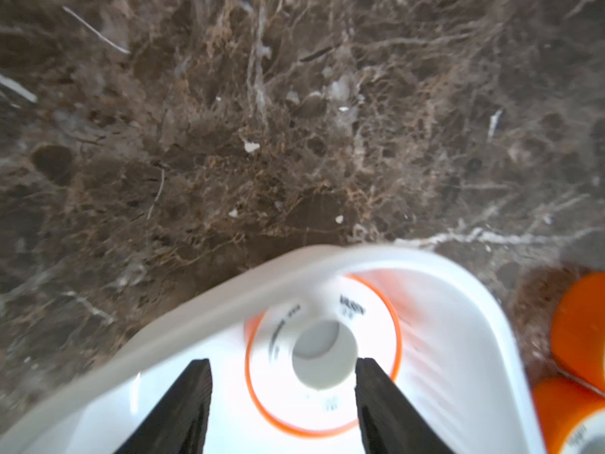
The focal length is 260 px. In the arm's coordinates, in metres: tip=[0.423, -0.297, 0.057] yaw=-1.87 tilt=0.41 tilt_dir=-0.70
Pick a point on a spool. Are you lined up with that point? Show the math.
Spool: pixel (308, 339)
Where the gripper would land: (276, 350)
Error right in the picture ≈ 0.016 m
Error up in the picture ≈ -0.001 m
Picture right, in the arm's axes = (cos(yaw), sin(yaw)) = (cos(-1.87), sin(-1.87)) = (-0.295, -0.956)
Picture up, in the arm's axes = (-sin(yaw), cos(yaw)) = (0.956, -0.295)
Move = error right · picture right + error up · picture up = 0.016 · (-0.295, -0.956) + (-0.001) · (0.956, -0.295) = (-0.006, -0.015) m
Goal = tip + move = (0.423, -0.297) + (-0.006, -0.015) = (0.417, -0.312) m
Length of the move = √((-0.006)² + (-0.015)²) = 0.016 m
Lined up (within 0.02 m)? 0.016 < 0.02, so yes
